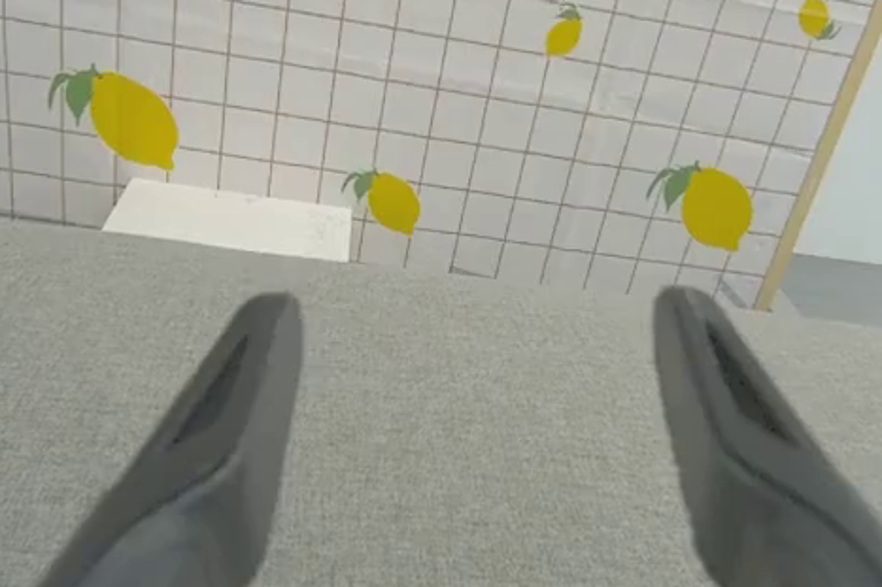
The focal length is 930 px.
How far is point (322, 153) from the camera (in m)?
0.92
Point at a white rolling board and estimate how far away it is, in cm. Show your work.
Pixel: (163, 210)
Endpoints: (117, 203), (350, 237)
Apparent size = sqrt((350 - 117)^2 + (237 - 203)^2) = 235 px
Physical size ≈ 22.3 cm
Distance from the camera = focal length * physical size / apparent size = 930 * 22.3 / 235 = 88.3 cm
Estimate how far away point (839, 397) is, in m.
0.39
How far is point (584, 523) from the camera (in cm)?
28.6
